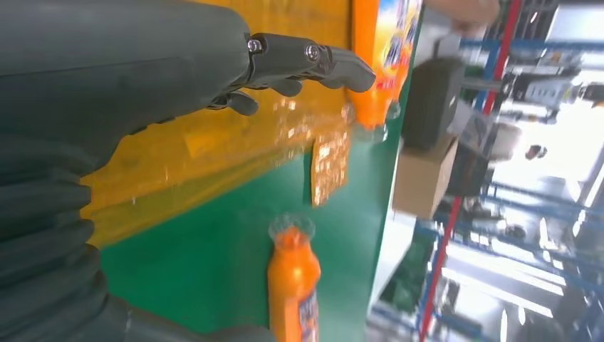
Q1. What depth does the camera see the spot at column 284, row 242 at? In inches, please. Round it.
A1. 16 in

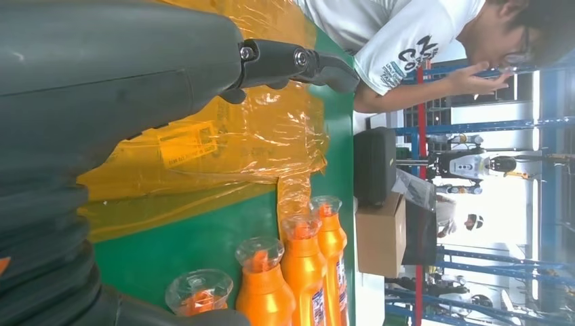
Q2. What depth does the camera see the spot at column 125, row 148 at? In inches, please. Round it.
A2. 10 in

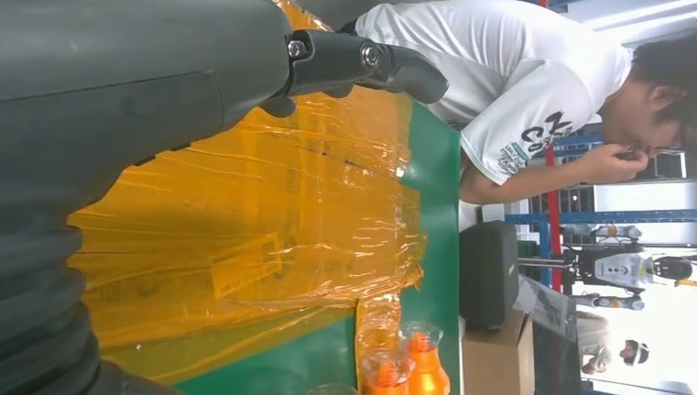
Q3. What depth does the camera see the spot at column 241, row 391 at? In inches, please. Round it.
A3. 12 in

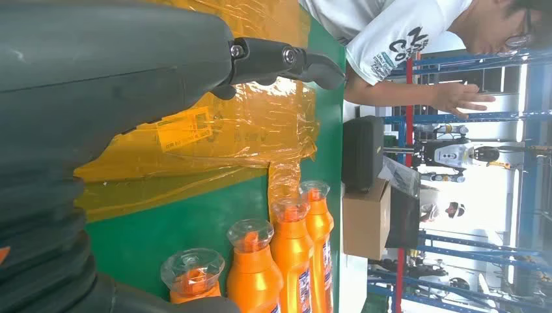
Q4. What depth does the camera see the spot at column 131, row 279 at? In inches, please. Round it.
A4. 10 in

